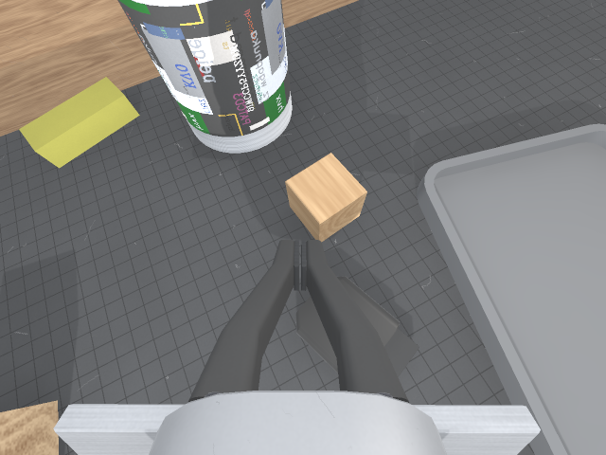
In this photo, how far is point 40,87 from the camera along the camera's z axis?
0.485 meters

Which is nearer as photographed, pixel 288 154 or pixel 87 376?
pixel 87 376

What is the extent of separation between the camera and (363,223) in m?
0.157

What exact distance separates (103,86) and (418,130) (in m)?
0.201

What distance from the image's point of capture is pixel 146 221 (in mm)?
163

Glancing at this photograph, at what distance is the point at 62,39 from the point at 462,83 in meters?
0.578

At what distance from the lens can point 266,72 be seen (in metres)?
0.139

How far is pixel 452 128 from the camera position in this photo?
7.05 inches

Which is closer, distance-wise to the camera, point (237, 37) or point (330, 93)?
point (237, 37)

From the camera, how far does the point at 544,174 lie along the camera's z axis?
16.0cm

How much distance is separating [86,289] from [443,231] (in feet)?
0.607

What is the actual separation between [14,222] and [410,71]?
10.48 inches

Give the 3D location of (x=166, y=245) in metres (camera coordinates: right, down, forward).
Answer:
(-0.075, 0.010, 0.157)

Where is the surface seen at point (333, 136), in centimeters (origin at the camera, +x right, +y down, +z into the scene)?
(1.9, -5.8, 18.1)

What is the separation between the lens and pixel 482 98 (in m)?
0.187

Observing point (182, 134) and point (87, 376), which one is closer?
point (87, 376)

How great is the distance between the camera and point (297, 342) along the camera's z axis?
135 mm

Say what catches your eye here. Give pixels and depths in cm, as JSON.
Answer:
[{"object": "cube", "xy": [325, 197], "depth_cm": 13.3}, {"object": "block", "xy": [80, 122], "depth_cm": 17.1}]
